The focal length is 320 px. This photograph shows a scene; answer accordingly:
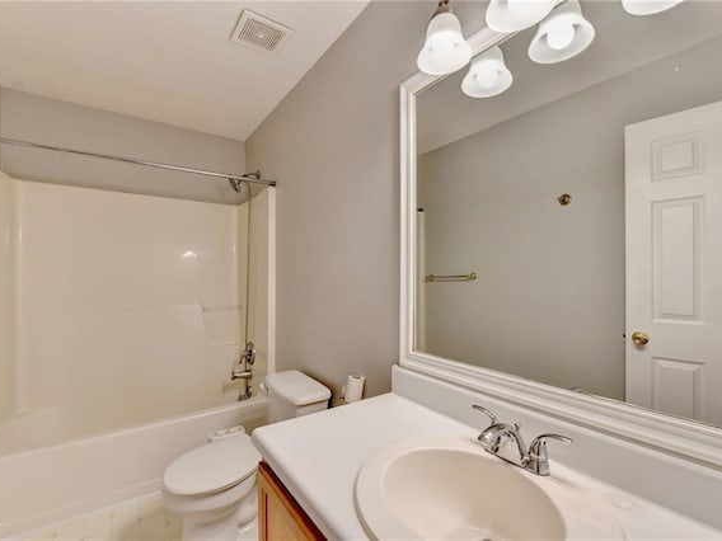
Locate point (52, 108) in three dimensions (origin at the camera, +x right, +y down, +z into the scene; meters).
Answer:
(-2.03, -1.07, 2.01)

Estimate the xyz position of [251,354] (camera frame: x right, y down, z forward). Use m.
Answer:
(-0.79, 0.60, 2.24)

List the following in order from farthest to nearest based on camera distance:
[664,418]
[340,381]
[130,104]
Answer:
[130,104]
[340,381]
[664,418]

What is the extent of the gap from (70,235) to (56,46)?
1.09 meters

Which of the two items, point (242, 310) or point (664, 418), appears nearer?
point (664, 418)

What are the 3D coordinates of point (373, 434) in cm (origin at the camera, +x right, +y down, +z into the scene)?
(3, 42, 81)

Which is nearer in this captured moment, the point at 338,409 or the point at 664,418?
the point at 664,418

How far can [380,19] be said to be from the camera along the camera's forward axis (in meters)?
1.28

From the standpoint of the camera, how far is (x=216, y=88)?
193cm

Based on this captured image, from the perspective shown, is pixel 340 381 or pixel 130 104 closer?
pixel 340 381

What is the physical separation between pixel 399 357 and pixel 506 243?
0.53 metres

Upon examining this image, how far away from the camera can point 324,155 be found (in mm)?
1609

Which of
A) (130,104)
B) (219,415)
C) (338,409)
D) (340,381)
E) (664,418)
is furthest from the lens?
(130,104)

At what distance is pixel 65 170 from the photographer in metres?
2.07

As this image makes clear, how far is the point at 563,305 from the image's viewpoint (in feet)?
2.70

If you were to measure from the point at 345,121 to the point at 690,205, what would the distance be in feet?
4.05

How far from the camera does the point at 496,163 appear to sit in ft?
3.22

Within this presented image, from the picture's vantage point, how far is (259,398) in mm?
1951

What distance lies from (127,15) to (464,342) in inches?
76.3

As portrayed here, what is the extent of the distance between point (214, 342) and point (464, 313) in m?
2.09

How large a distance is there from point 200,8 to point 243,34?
20 centimetres

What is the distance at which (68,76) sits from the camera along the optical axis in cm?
178

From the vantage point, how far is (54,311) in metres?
1.95
